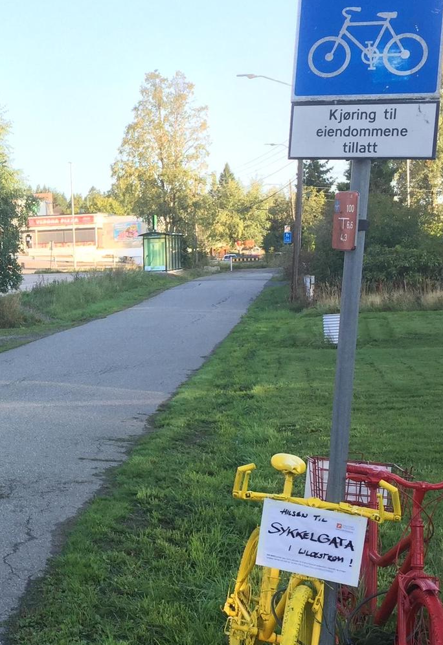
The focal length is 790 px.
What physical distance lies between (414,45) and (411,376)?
9.75 m

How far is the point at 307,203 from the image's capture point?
72619 millimetres

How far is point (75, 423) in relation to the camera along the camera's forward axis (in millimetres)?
9519

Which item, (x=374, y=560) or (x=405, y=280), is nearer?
(x=374, y=560)

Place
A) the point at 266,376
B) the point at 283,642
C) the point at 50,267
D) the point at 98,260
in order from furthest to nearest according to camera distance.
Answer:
the point at 98,260
the point at 50,267
the point at 266,376
the point at 283,642

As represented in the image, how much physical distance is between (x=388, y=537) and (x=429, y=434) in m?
3.29

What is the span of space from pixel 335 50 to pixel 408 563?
6.53ft

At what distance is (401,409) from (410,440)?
1.81 m

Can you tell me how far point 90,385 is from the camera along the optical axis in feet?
41.2

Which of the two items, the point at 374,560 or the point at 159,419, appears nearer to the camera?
the point at 374,560

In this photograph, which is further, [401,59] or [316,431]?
[316,431]

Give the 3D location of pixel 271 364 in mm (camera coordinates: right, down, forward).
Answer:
(891, 769, 14250)

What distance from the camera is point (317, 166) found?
240 ft

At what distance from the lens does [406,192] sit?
55709mm

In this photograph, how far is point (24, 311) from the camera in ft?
83.0

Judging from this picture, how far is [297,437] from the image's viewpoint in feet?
26.8

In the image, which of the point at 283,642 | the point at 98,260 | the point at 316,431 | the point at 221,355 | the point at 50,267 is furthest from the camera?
the point at 98,260

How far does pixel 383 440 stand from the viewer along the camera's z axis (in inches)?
314

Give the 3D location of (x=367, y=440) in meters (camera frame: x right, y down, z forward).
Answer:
(1.46, 1.18, 7.92)

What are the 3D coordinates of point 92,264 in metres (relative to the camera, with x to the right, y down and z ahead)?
(-11.98, -5.40, 72.80)

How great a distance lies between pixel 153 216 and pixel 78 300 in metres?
34.6

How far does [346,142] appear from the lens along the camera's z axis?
3.02m

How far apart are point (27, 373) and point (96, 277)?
27772 mm
